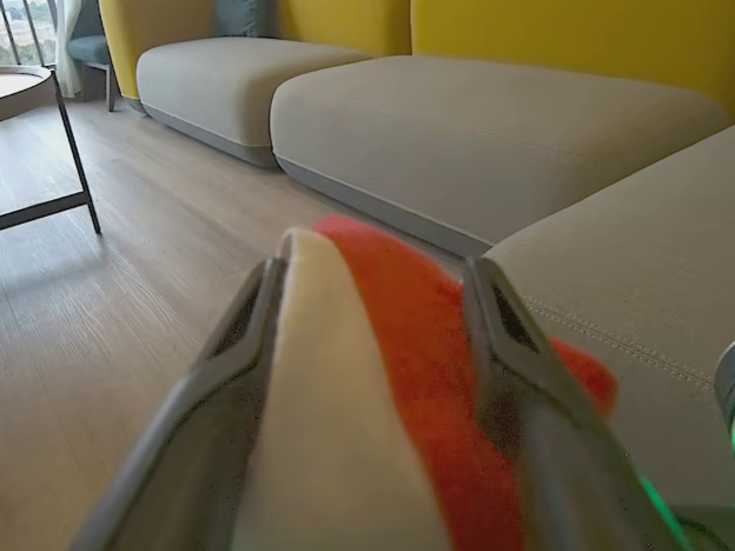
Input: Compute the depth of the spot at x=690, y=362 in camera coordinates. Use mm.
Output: About 462 millimetres from the camera.
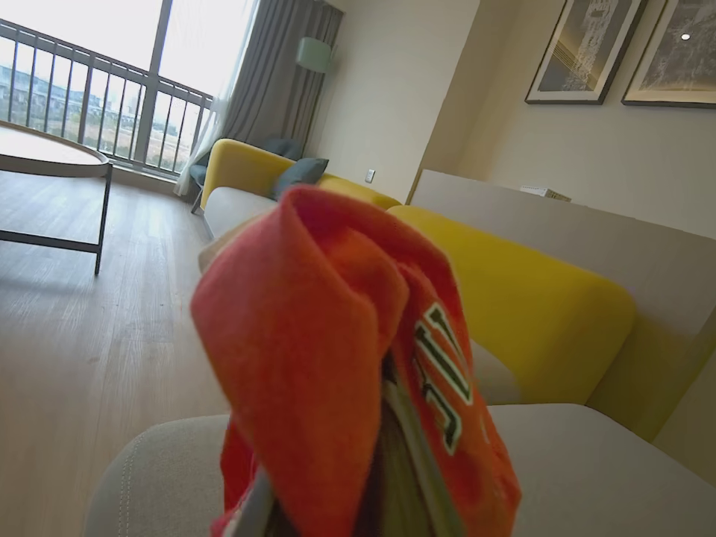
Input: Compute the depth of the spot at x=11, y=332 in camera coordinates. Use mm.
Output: About 950 millimetres from the camera.
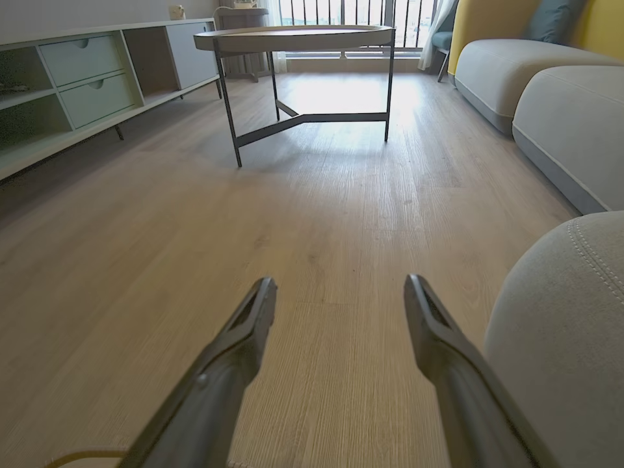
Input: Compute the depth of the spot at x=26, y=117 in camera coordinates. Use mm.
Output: About 1256 millimetres from the camera.
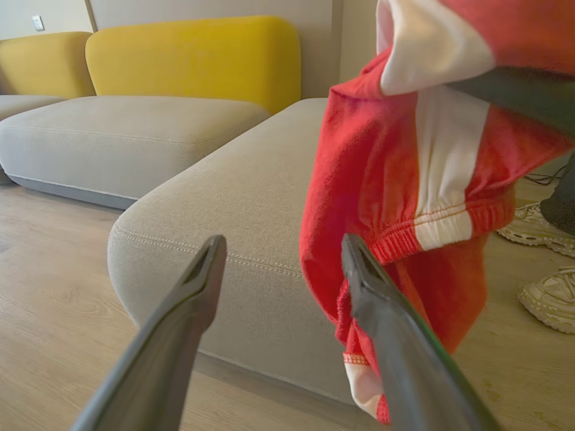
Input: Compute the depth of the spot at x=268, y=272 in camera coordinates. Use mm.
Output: About 397 millimetres from the camera.
